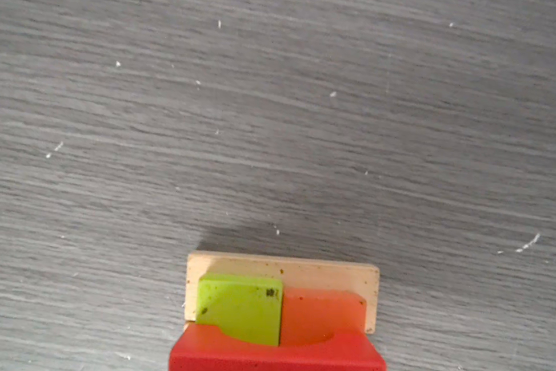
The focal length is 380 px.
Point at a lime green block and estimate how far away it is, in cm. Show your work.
Location: (240, 307)
Opposite edges: (196, 305), (281, 312)
Span in the image = √((281 - 196)² + (312 - 305)²) = 85 px
Physical span ≈ 3.0 cm
Depth = focal length × physical span / span in the image = 380 × 3.0 / 85 = 13.4 cm
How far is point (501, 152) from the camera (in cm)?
16.0
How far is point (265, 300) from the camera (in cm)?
13.4
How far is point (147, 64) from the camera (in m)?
0.158
